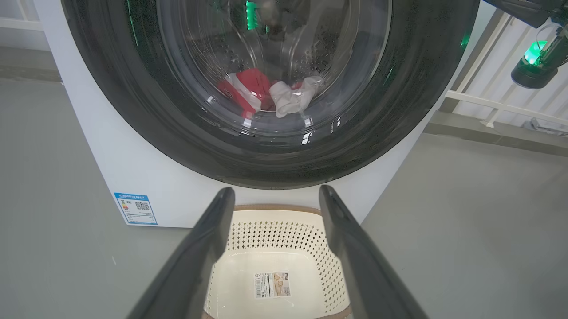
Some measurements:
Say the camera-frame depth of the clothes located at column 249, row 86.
It's roughly 42.0 cm from the lens.
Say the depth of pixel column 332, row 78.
I'd estimate 40.1 cm.
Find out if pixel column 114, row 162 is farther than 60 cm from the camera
no
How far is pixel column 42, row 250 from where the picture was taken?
Pixel column 42, row 250 sits about 46.9 cm away.
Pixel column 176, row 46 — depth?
The depth is 30.8 cm.
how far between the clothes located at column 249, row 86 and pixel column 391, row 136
Somewhere around 27.3 cm.
